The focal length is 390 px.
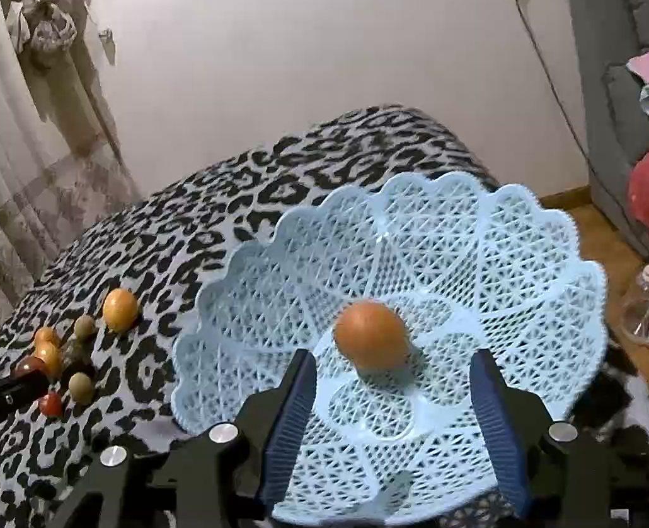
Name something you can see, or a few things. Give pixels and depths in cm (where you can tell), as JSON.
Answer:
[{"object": "basket", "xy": [489, 252], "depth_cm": 21.8}, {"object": "grey sofa", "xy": [602, 56], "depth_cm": 86.6}, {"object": "orange", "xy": [370, 335], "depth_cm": 18.8}, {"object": "clear plastic bottle", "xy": [648, 306]}]

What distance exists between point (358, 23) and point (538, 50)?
606mm

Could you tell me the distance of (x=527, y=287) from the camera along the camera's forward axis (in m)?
0.186

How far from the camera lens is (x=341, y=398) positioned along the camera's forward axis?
0.204 metres

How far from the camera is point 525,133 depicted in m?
1.171

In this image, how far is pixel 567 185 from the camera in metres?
1.258

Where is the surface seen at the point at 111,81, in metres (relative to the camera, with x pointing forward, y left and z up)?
(1.178, 0.826, 0.664)

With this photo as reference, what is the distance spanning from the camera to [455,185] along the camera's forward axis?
23.4 cm

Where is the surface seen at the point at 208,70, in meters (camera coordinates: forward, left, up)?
(1.157, 0.413, 0.640)

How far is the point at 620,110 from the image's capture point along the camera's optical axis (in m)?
0.869

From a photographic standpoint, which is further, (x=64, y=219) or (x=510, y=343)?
(x=64, y=219)

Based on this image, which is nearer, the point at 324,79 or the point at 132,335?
the point at 132,335

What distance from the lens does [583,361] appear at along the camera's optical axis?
116 millimetres

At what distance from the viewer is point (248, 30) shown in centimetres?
107.4

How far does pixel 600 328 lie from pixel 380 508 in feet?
0.349

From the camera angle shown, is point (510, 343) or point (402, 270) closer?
point (510, 343)

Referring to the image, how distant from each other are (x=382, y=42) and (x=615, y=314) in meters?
1.092

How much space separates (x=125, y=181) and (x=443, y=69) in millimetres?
1228
